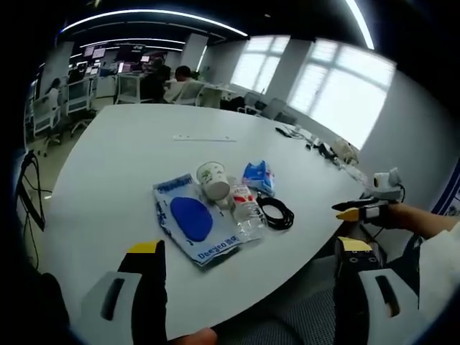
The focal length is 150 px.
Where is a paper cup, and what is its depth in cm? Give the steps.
Location: (211, 176)
Endpoints: (202, 187), (225, 175)
Size in pixels = √((225 − 202)² + (187 − 175)²) = 26 px
Physical size ≈ 5.9 cm
Distance from the camera = focal length × physical size / size in pixels = 150 × 5.9 / 26 = 34.0 cm
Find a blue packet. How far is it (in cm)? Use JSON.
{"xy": [253, 174], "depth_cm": 50.8}
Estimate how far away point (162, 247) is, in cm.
8.9
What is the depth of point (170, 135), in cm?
55.2
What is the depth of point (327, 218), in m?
0.467
